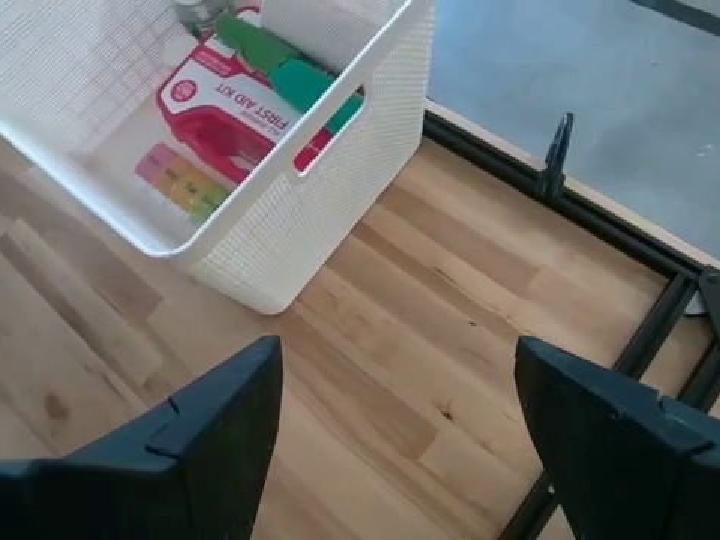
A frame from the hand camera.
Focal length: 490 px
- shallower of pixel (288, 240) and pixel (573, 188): pixel (288, 240)
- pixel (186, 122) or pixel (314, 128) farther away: pixel (186, 122)
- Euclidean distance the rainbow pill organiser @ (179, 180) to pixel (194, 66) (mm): 124
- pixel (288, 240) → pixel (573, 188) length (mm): 289
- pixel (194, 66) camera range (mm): 524
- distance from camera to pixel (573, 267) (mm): 471
